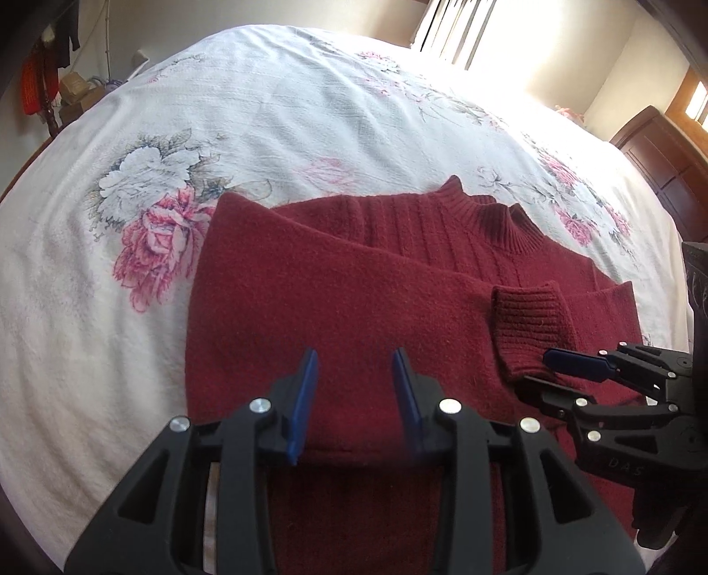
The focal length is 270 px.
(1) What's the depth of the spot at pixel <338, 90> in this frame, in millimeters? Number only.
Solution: 418
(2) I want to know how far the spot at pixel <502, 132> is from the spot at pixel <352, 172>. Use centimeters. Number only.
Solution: 44.7
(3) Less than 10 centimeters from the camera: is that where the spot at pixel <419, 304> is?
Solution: nope
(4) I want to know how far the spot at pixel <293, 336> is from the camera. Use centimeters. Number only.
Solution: 15.1
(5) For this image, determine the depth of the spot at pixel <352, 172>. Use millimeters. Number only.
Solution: 285
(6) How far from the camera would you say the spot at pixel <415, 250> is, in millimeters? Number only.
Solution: 221
